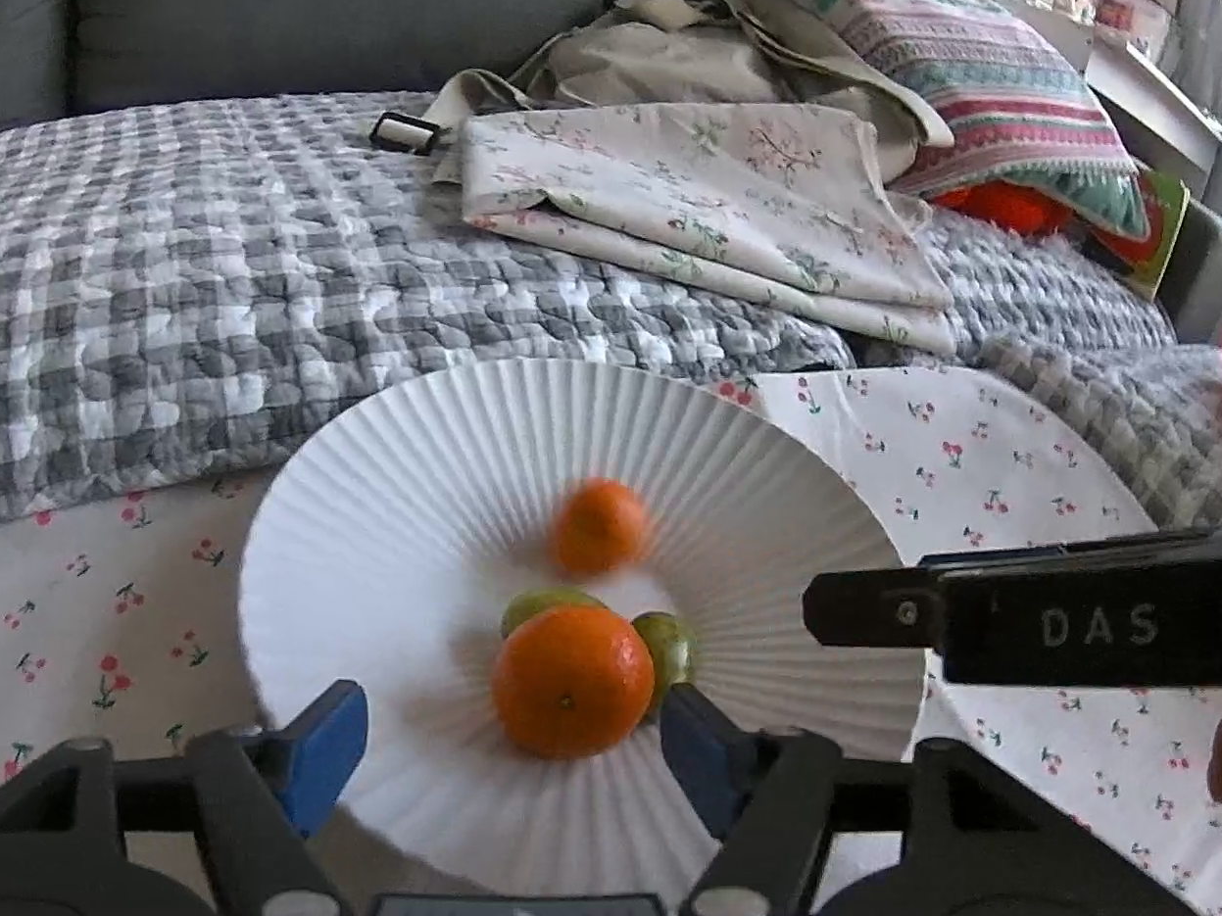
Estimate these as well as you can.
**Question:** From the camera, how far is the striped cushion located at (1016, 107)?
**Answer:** 43.6 cm

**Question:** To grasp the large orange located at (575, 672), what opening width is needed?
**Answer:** 4.2 cm

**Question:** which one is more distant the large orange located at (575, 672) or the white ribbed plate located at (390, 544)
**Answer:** The white ribbed plate

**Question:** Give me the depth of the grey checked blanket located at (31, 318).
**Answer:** 25.6 cm

